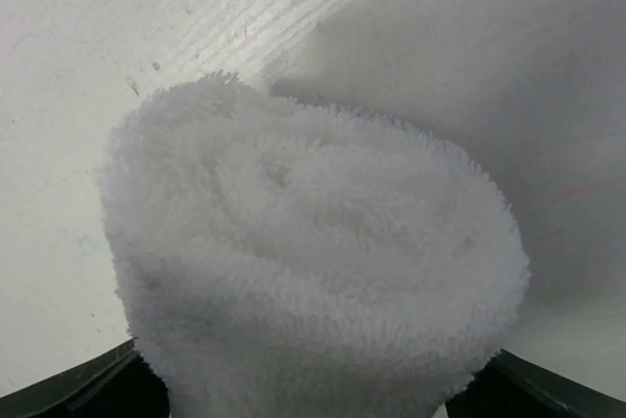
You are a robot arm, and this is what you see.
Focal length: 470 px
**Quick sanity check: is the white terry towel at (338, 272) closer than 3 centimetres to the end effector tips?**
No

